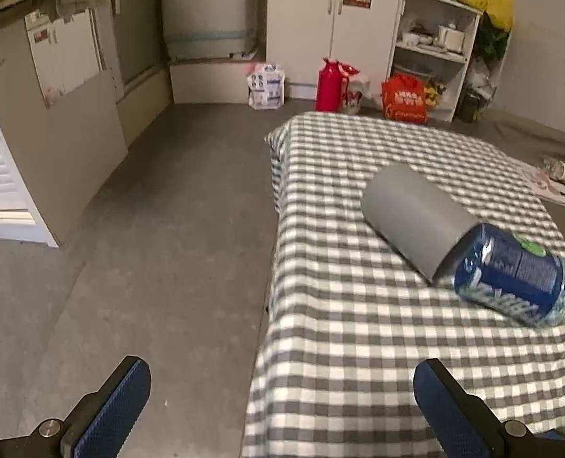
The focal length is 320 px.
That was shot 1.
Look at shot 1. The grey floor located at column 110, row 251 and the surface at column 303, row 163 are 32.0 inches apart.
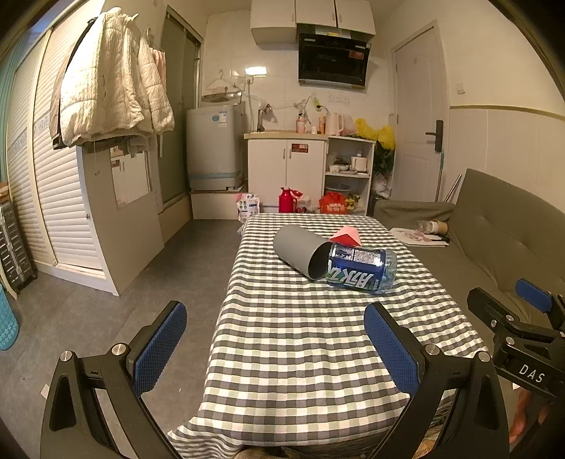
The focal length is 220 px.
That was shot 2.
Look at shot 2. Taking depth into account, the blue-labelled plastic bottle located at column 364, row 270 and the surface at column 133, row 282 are 50.5 inches apart.
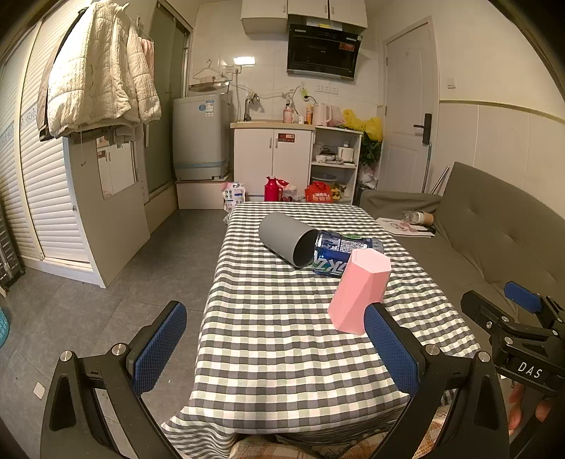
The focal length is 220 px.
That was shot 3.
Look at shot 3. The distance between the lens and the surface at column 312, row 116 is 73.3 inches.
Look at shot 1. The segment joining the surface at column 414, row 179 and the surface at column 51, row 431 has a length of 11.6 inches.
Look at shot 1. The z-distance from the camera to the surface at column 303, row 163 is 15.5 inches.
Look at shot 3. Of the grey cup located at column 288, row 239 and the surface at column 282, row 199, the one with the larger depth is the surface at column 282, row 199.
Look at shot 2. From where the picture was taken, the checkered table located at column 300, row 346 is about 9.4 inches away.
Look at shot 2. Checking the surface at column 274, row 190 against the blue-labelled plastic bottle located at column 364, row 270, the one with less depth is the blue-labelled plastic bottle located at column 364, row 270.
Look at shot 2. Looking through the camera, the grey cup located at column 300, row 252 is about 13.5 inches away.
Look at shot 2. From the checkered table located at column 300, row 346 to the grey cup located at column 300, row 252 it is 5.9 inches.
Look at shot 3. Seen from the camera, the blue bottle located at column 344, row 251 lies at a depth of 12.5 inches.
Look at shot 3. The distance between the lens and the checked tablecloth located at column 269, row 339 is 9.3 inches.
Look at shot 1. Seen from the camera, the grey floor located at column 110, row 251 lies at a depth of 37.0 inches.
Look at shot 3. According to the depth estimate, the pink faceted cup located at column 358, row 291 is 8.6 inches from the camera.
